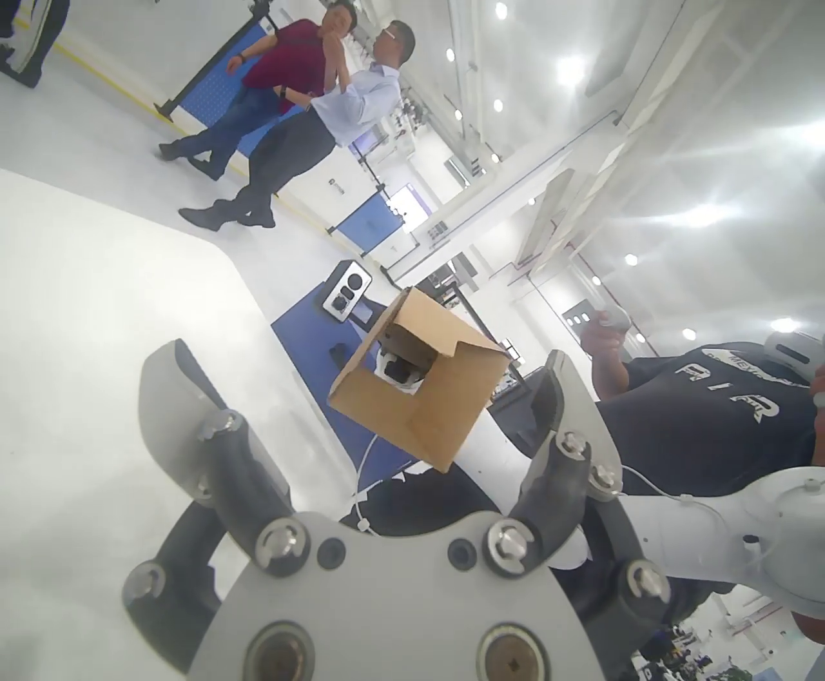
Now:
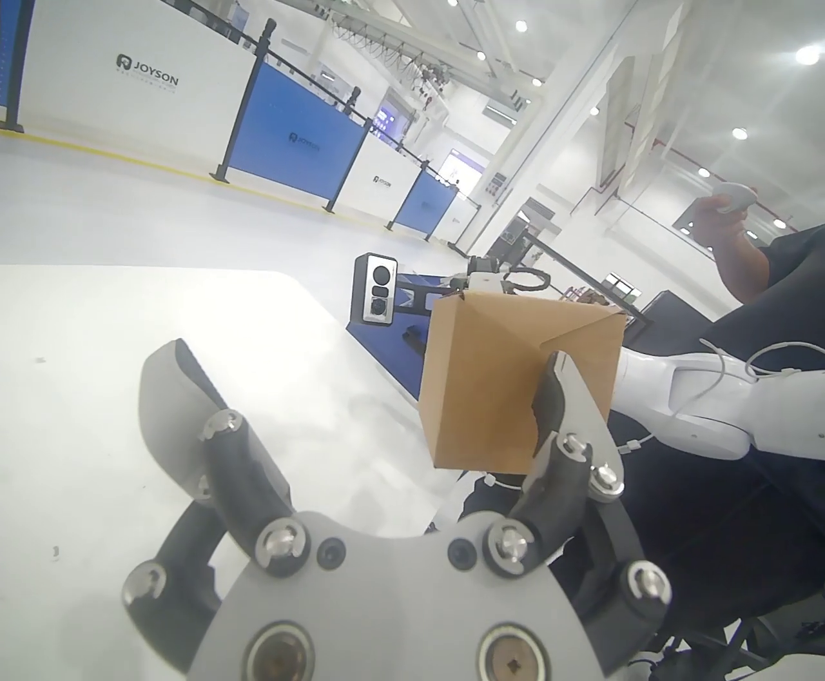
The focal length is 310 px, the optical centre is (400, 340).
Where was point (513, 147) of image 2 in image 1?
[461, 204]
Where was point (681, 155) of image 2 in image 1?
[584, 261]
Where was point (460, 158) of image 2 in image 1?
[413, 195]
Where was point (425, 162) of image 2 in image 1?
[382, 185]
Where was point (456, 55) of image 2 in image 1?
[437, 104]
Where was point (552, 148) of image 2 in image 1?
[491, 218]
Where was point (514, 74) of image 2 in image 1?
[480, 144]
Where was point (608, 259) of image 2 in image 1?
[508, 326]
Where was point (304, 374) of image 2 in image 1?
[217, 362]
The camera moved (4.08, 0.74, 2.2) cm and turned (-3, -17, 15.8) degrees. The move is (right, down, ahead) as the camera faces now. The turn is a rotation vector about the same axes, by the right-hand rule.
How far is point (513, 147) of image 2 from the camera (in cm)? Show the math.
Match in image 1: (461, 204)
Lens distortion: small
With the camera's turn undone = (461, 204) rotated by (3, 17, -15.8) degrees = (519, 144)
Parallax in x = 519 − 513 = 6 px, too small to triangulate
Estimated depth ≈ 510.5 cm
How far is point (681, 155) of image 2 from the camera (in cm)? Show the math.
Match in image 1: (584, 261)
Lens distortion: too large to triangulate
Estimated depth ≈ 544.3 cm
